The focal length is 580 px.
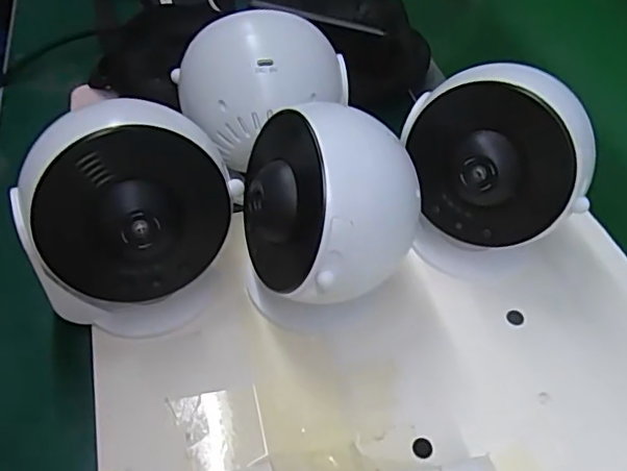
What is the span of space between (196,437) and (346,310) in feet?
0.37

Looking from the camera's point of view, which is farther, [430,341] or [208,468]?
[430,341]

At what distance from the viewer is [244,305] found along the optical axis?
35.7 cm

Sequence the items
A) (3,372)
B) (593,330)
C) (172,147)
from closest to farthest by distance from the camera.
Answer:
(172,147) → (3,372) → (593,330)

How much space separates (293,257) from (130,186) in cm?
9.0

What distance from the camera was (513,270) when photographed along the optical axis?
38.0 centimetres

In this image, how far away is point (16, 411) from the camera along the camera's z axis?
1.028 ft

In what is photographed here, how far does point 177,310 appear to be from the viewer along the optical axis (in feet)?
1.17

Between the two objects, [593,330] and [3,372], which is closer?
[3,372]

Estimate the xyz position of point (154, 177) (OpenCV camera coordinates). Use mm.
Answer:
(-80, -29, 294)

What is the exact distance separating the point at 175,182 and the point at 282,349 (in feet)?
0.38

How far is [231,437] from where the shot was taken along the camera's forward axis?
304 mm

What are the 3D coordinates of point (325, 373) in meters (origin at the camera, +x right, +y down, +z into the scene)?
(0.007, 0.078, 0.330)

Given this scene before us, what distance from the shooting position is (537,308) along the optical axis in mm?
365

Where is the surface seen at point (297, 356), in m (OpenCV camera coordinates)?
(-0.009, 0.070, 0.337)

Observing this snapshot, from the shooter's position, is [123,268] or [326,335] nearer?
[123,268]

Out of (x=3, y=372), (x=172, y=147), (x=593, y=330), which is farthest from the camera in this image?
(x=593, y=330)

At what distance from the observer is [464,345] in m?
0.35

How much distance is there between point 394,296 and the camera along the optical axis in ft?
1.17

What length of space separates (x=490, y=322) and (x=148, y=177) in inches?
8.68

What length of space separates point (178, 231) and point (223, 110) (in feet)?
0.28

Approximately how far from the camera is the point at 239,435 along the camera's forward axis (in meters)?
0.30

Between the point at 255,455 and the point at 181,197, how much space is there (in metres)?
0.14
